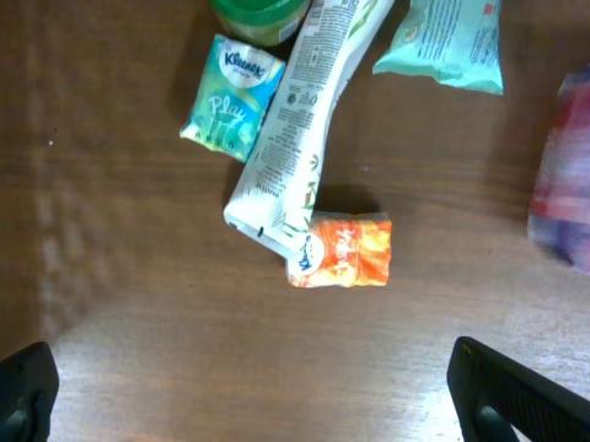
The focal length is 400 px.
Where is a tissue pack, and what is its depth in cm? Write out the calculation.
Position in the image: (229, 101)
Endpoints: (211, 148), (252, 46)
Apparent size = √((252 - 211)² + (148 - 46)²) = 110 px
Physical size ≈ 7.4 cm
Depth = focal length · physical size / apparent size = 400 · 7.4 / 110 = 26.9 cm
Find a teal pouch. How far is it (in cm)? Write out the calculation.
Position in the image: (441, 44)
Endpoints: (390, 47), (498, 47)
Apparent size = 498 - 390 = 108 px
Physical size ≈ 6.4 cm
Depth = focal length · physical size / apparent size = 400 · 6.4 / 108 = 23.7 cm
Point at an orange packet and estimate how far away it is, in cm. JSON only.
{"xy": [344, 251], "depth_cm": 29.0}
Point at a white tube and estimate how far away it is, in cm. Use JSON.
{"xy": [299, 123], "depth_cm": 25.9}
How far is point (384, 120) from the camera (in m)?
0.296
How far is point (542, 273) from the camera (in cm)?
30.9
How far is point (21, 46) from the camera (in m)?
0.304
